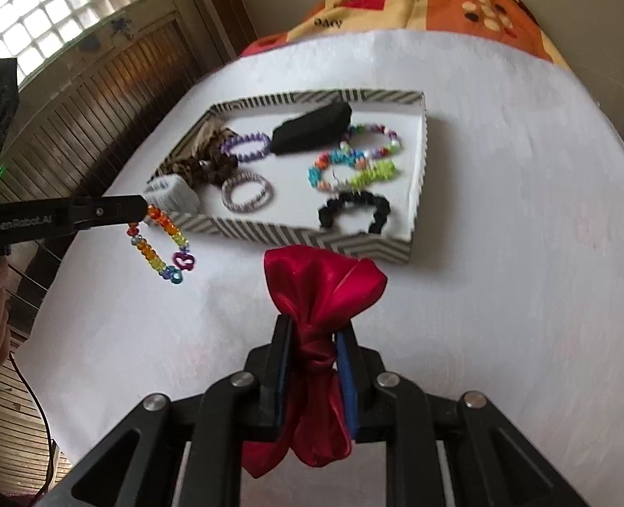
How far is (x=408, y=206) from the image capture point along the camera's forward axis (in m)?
0.253

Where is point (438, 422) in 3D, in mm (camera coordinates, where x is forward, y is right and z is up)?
(64, 35, -47)

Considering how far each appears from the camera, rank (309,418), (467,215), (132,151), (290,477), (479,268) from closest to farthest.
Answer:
(309,418) → (290,477) → (479,268) → (467,215) → (132,151)

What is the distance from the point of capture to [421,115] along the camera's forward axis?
319 mm

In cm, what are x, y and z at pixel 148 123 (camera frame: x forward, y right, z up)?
(57.5, -40.9, 32.5)

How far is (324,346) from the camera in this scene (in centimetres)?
10.6

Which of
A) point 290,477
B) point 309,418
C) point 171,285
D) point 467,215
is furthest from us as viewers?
point 171,285

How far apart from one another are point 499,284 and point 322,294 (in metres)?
0.171

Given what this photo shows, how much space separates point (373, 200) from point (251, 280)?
13.3cm

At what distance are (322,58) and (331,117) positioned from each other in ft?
0.653

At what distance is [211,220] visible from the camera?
0.259m

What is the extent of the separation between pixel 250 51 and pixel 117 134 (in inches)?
13.98

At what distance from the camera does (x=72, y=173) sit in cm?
43.2

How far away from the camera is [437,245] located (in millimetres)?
228

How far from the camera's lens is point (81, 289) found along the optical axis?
0.312 meters

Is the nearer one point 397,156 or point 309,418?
point 309,418

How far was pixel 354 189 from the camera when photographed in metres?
0.277

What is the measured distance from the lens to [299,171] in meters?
0.312

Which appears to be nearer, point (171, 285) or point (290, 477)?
point (290, 477)

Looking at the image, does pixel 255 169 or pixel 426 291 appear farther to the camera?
pixel 255 169

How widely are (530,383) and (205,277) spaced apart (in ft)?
0.988

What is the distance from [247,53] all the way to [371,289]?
575 millimetres

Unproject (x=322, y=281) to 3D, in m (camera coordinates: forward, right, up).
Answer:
(0.113, 0.004, -0.011)
